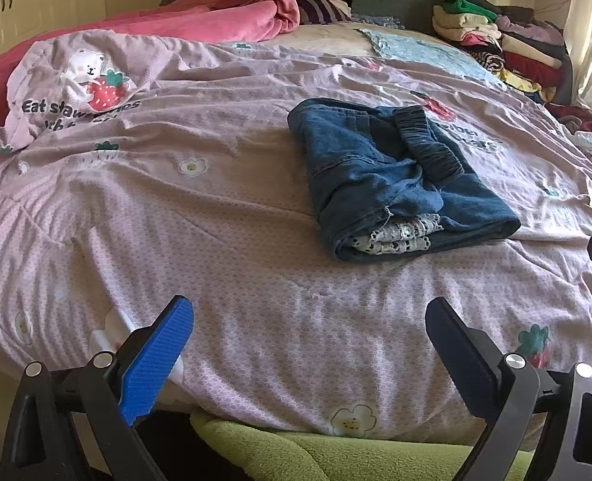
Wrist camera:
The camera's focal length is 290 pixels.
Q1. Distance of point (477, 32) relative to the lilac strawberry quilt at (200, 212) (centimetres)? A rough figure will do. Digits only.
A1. 188

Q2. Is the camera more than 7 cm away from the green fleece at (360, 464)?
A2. yes

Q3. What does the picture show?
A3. A gripper's two fingers reach toward a bed with a strawberry-patterned cover, a folded blue denim garment on it and piles of clothes behind.

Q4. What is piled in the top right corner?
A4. A stack of folded clothes

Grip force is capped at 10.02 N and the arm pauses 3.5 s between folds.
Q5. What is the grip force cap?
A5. The grip force is capped at 10.02 N.

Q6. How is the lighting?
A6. It looks like soft indoor daylight, with some shadow across the bed cover.

